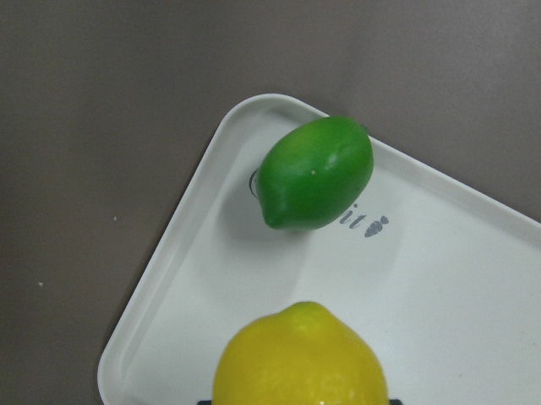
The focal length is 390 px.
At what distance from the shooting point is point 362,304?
242 millimetres

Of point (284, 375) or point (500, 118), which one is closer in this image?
point (284, 375)

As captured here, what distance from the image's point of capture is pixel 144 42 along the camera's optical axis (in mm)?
242

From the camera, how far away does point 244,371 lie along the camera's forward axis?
0.429 feet

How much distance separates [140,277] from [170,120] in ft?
0.327

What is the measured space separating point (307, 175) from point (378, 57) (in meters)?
0.106

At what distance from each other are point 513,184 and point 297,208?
14.7 centimetres

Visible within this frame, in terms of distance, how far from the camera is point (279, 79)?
24.2 cm

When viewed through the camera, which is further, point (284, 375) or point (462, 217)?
point (462, 217)

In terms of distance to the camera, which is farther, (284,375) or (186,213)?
(186,213)

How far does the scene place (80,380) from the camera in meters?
0.248

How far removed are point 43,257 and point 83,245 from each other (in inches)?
1.04

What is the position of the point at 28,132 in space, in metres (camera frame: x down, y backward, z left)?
(-0.045, -0.244, 0.151)

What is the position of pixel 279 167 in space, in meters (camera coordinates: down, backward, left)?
(-0.018, -0.190, -0.004)

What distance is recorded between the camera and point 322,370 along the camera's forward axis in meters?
0.125

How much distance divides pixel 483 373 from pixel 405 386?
4.9 centimetres

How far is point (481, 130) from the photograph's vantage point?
24.1 centimetres

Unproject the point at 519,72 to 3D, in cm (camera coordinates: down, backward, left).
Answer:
(-8.2, -24.0, -15.2)

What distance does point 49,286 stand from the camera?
0.809 feet

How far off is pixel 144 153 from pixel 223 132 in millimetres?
53

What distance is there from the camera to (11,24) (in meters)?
0.242
